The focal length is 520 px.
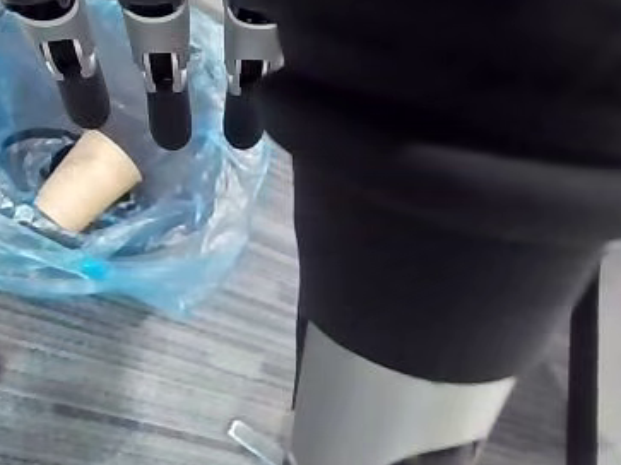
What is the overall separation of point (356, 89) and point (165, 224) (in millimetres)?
349

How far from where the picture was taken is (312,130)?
7.1 centimetres

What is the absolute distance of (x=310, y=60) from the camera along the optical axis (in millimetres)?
66

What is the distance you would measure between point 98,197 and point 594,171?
540 millimetres

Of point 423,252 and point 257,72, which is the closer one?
point 423,252

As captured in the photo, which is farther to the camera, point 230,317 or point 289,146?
point 230,317

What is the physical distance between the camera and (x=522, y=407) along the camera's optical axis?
3.044 feet

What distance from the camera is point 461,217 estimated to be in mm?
66

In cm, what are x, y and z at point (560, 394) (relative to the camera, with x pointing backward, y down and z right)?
(-99.0, 28.9, 44.4)

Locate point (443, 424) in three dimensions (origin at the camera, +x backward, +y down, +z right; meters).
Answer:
(-0.098, 0.035, 0.024)

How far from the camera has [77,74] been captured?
14.0 cm

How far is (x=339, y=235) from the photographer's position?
7.9cm

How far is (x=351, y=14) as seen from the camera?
0.06 metres

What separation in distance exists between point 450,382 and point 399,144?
0.152 ft

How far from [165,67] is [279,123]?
0.263 feet

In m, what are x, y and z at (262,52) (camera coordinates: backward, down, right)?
(-0.116, -0.041, -0.011)

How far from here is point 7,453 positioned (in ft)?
1.70

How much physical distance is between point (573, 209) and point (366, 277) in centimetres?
2.9

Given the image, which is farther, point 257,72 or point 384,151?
point 257,72

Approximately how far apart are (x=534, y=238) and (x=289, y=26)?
4.2 centimetres

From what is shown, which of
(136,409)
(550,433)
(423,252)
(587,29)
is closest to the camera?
(587,29)

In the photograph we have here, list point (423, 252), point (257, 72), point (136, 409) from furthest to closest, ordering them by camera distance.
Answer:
point (136, 409)
point (257, 72)
point (423, 252)

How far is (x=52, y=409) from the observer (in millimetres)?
547
